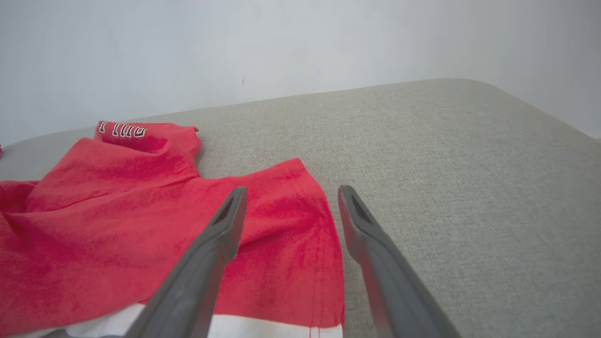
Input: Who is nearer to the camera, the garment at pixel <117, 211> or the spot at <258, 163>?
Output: Should be the garment at pixel <117, 211>.
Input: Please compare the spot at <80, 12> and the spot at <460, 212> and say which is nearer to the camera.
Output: The spot at <460, 212> is closer to the camera.
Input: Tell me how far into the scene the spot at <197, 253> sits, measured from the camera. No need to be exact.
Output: That's 0.07m.
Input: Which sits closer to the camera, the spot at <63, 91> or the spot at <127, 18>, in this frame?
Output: The spot at <127, 18> is closest.
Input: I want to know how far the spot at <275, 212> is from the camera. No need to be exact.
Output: Close to 0.18m.
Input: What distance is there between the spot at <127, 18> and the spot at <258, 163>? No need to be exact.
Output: About 0.54m, straight-line.
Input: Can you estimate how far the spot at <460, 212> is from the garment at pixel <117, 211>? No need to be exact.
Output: Best guess: 0.26m.
